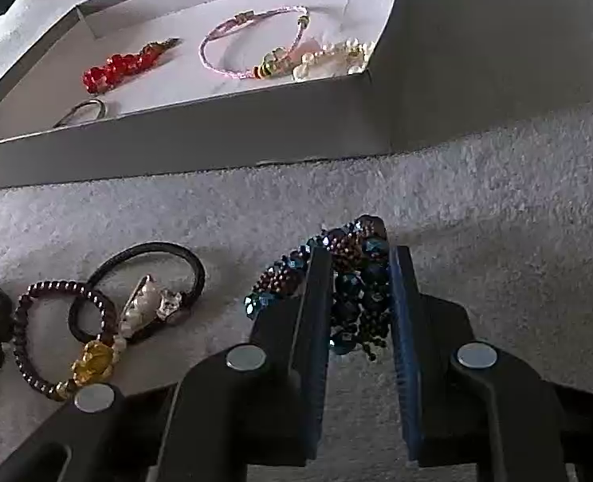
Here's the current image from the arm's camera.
> In this picture, how far from the camera is the point at (181, 115) in inches?
7.1 in
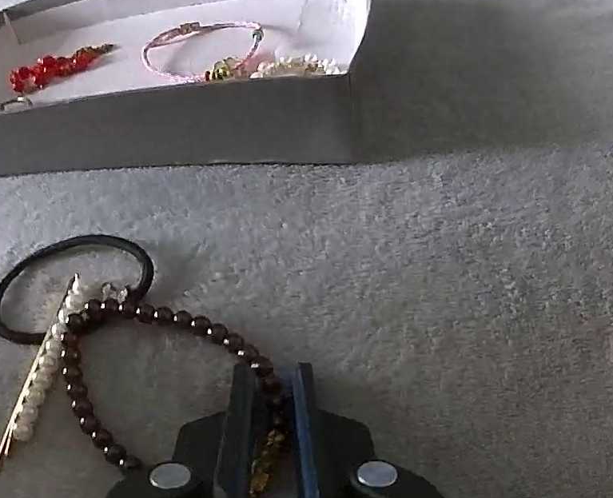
> In this picture, how far from the camera is the point at (248, 247) in inches?
6.1 in
